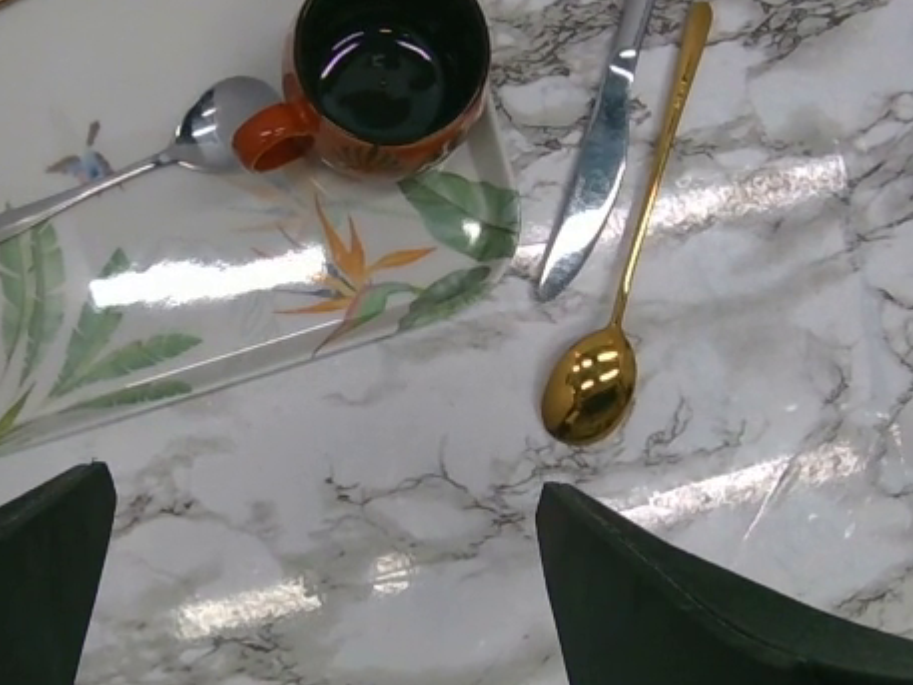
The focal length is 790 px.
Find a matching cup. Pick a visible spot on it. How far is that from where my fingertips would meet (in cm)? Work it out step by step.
Where the fingertips would meet: at (317, 501), depth: about 14.9 cm
Matching cup: at (388, 48), depth: about 33.1 cm
Forward = object depth - fingertip depth = 33.1 - 14.9 = 18.2 cm
Right of the fingertips: about 2.2 cm
Down from the fingertips: about -16.9 cm
Total distance = sqrt(forward^2 + right^2 + down^2) = sqrt(18.2^2 + 2.2^2 + (-16.9)^2) = 24.9 cm
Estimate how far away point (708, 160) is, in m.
0.360
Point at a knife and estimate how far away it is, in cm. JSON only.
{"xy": [606, 144], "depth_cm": 35.5}
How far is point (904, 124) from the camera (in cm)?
36.2
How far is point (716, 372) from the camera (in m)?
0.366
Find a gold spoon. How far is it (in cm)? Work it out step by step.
Pixel: (588, 394)
Opposite edges: (571, 444), (711, 26)
Size in pixels = sqrt((711 - 571)^2 + (444 - 26)^2) = 441 px
Actual size: about 20.3 cm
Distance from the camera = focal length * actual size / size in pixels = 790 * 20.3 / 441 = 36.4 cm
